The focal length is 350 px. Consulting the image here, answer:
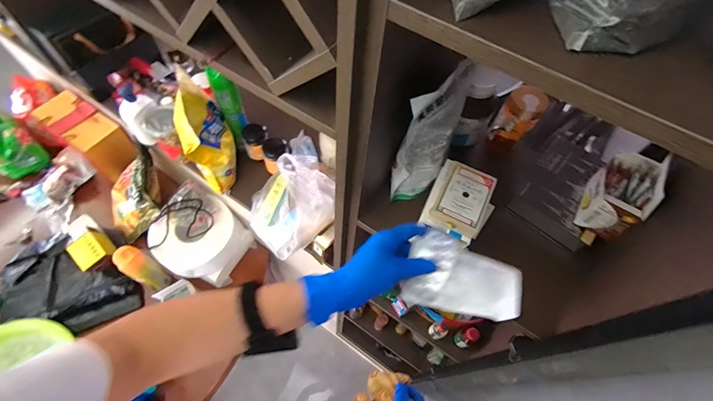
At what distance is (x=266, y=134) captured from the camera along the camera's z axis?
0.920m

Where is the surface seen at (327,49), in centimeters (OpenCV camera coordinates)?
(-2.8, -14.7, 34.0)

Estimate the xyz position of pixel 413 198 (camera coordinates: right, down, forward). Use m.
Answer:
(0.105, -0.003, 0.645)

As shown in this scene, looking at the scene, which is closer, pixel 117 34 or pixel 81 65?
pixel 81 65

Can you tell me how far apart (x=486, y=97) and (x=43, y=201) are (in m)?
1.395

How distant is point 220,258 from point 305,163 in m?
0.386

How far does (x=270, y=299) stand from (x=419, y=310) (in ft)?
2.050

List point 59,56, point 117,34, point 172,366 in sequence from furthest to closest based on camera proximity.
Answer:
point 117,34 → point 59,56 → point 172,366

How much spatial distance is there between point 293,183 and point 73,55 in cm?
77.5

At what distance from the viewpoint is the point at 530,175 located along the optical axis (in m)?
0.643

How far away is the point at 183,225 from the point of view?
932 millimetres

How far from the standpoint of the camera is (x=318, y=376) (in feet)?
5.117

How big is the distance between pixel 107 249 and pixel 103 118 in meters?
0.423

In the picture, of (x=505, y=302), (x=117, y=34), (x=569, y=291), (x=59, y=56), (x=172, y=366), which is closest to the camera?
(x=172, y=366)

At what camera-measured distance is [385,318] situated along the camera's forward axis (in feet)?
3.865

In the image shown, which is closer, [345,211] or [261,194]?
[345,211]

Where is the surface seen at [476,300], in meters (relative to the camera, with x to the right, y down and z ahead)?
(0.139, 0.116, 0.403)

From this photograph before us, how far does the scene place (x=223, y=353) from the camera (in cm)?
36.9

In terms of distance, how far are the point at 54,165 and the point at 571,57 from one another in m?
1.515

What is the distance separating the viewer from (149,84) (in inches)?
39.96

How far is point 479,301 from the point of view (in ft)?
1.319

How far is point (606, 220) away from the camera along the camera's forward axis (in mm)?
548

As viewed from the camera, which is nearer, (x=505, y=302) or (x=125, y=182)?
(x=505, y=302)
